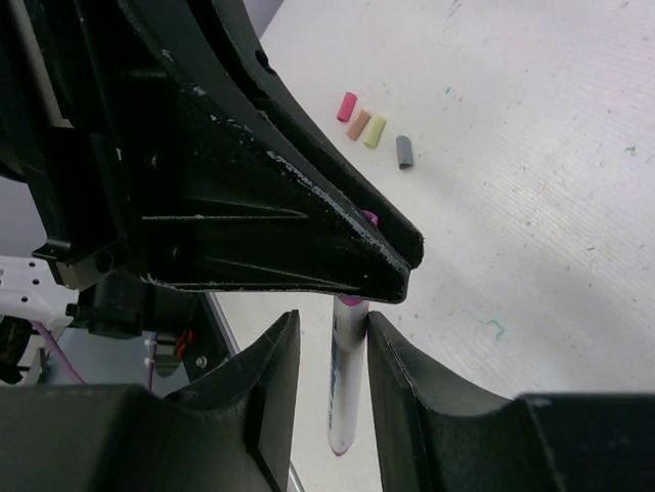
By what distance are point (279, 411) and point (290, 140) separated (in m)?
0.08

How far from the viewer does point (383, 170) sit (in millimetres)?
389

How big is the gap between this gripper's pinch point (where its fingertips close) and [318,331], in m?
0.25

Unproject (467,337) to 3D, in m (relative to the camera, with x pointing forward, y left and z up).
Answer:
(0.301, -0.099, -0.064)

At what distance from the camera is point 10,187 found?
0.60 m

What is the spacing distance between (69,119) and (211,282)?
5.7 cm

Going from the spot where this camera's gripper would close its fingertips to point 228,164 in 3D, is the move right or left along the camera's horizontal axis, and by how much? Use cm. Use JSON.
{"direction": "left", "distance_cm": 2.7}

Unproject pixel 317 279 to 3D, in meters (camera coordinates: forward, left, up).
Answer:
(0.120, 0.005, -0.008)

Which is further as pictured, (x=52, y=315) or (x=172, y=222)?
(x=52, y=315)

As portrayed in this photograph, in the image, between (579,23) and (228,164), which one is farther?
(579,23)

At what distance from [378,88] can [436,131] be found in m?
0.10

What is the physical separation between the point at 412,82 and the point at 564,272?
231mm

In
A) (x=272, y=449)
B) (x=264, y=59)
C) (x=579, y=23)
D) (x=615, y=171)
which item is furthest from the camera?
(x=579, y=23)

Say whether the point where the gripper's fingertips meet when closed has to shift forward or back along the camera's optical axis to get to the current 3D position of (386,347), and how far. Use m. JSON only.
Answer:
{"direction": "back", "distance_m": 0.043}

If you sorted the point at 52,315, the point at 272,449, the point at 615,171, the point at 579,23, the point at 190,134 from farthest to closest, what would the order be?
the point at 52,315, the point at 579,23, the point at 615,171, the point at 190,134, the point at 272,449

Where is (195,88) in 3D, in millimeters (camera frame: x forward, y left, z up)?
(93, 32, 38)

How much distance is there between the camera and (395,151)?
0.39 meters

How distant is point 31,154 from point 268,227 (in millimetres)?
62

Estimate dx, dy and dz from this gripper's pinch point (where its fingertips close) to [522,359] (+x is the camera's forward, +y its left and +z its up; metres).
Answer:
(0.124, -0.129, -0.055)

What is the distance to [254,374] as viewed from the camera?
0.09 meters

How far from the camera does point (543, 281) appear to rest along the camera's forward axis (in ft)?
0.91

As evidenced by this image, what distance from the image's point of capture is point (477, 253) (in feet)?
1.02

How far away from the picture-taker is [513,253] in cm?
29.3

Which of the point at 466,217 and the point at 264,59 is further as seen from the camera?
the point at 466,217

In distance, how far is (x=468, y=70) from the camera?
1.160 feet

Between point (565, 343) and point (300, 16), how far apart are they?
51.6 cm

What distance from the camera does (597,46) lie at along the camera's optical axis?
288mm
